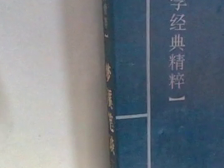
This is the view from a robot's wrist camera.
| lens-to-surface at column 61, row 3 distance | 9 centimeters |
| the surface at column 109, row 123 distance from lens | 9 centimeters |
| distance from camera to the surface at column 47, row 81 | 9 centimeters |
